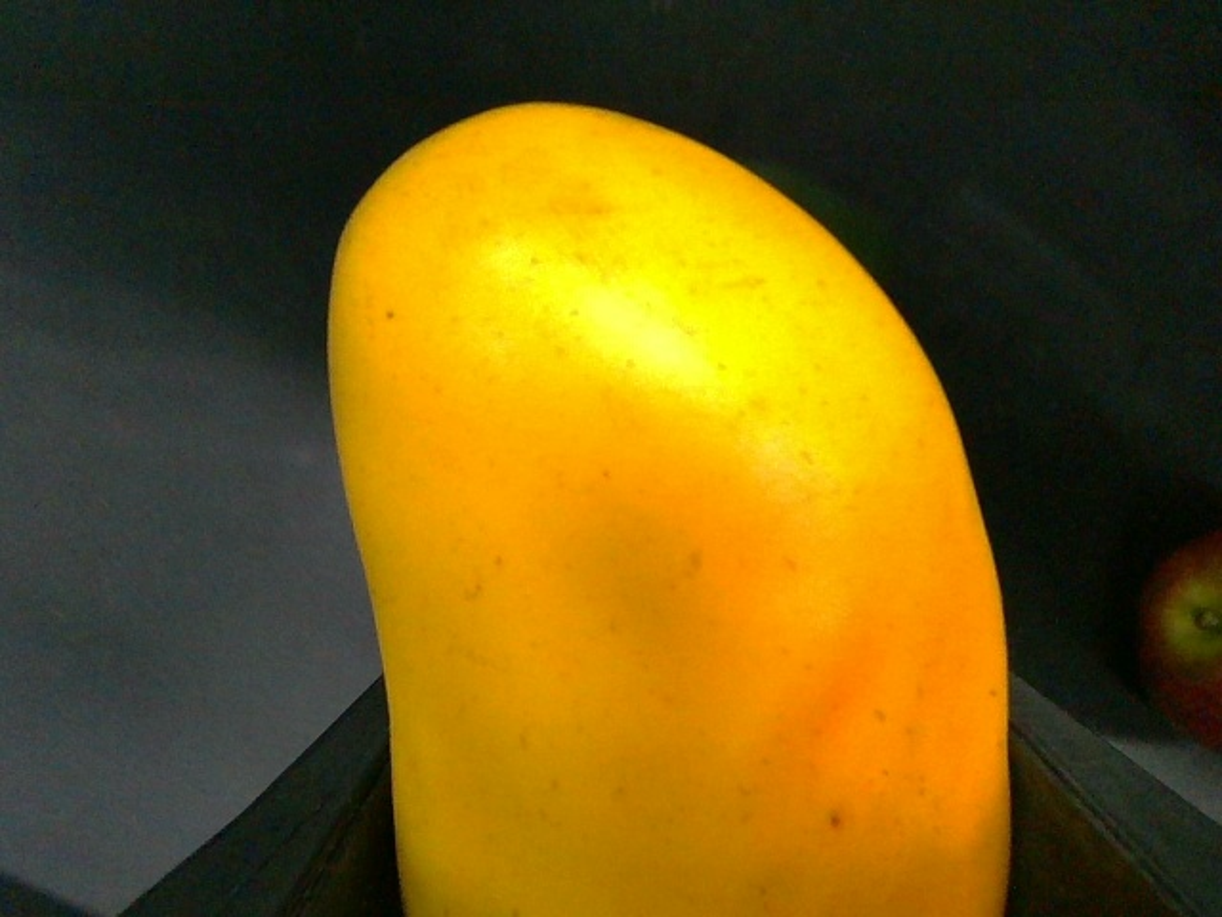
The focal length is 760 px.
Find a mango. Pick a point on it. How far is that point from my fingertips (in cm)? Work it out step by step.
Where the fingertips would meet: pixel (671, 638), depth: about 10.0 cm
Mango: pixel (673, 535), depth: about 6.0 cm
Ahead = object depth - fingertip depth = 6.0 - 10.0 = -4.0 cm
Right of the fingertips: about -0.3 cm
Down from the fingertips: about -1.7 cm
Total distance = sqrt(ahead^2 + right^2 + down^2) = sqrt((-4.0)^2 + (-0.3)^2 + (-1.7)^2) = 4.4 cm
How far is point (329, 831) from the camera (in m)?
0.062
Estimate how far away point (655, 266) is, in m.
0.063
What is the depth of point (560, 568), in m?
0.061
